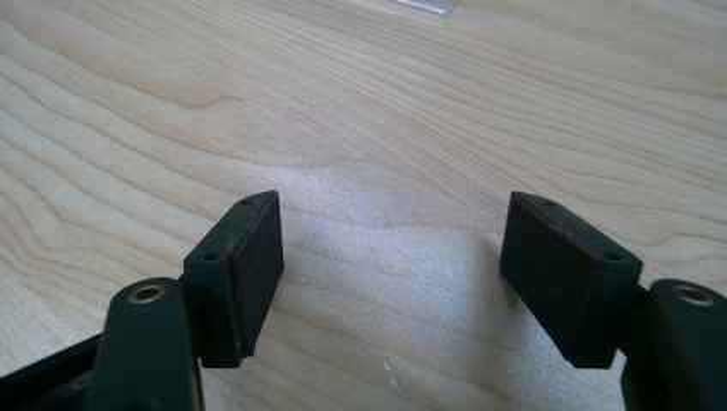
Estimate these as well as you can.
Judging by depth only, is pixel <374, 374> nearer to the viewer than pixel <98, 158>? Return a boolean.
Answer:
true
What's the distance from my viewpoint to pixel <336, 291>? Round it. Answer in a sentence.
Answer:
Pixel <336, 291> has a depth from the camera of 11 cm.
Which is at less depth: pixel <360, 136> or pixel <60, 360>? Answer in a sentence.
Answer:
Of pixel <360, 136> and pixel <60, 360>, the shallower in depth is pixel <60, 360>.
Please tell me the depth of pixel <499, 132> as seen from the camera. Round it. Answer in a sentence.
Answer:
Relative to the camera, pixel <499, 132> sits at a depth of 13 cm.
What's the depth to pixel <234, 194>? Round it. Answer in a sentence.
Answer:
The scene depth at pixel <234, 194> is 12 cm.
